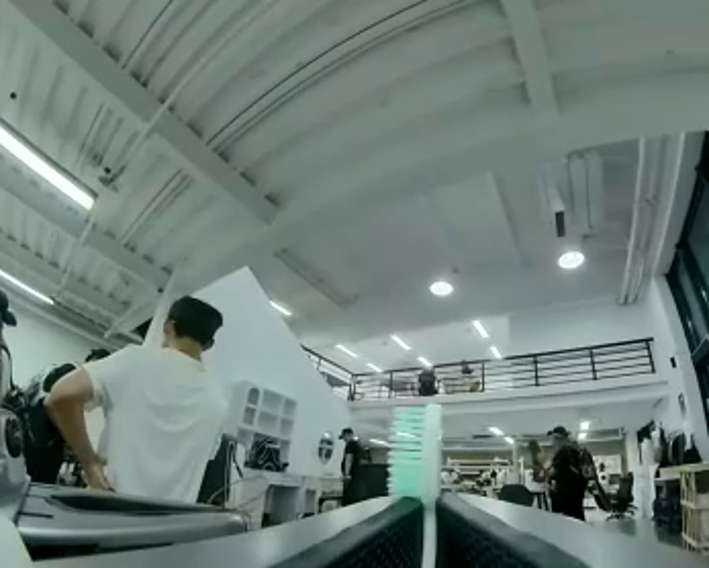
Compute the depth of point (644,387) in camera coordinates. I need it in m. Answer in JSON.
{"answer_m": 3.802}
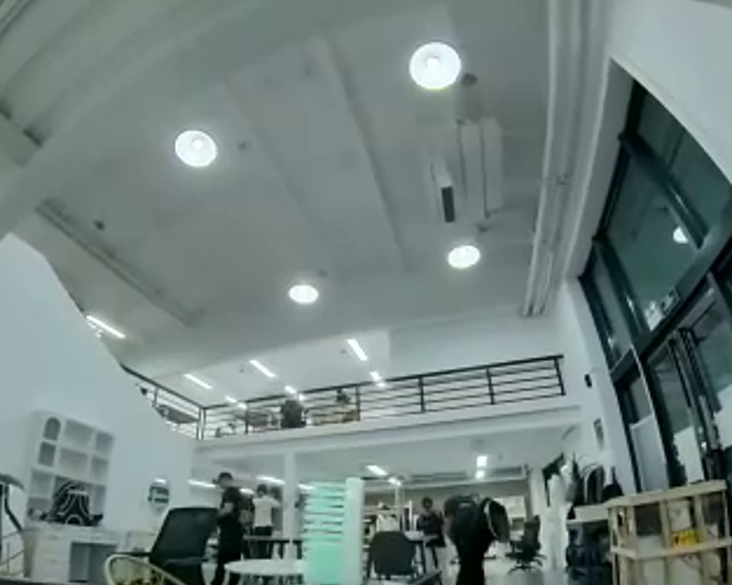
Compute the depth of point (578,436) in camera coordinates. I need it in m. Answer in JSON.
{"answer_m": 4.790}
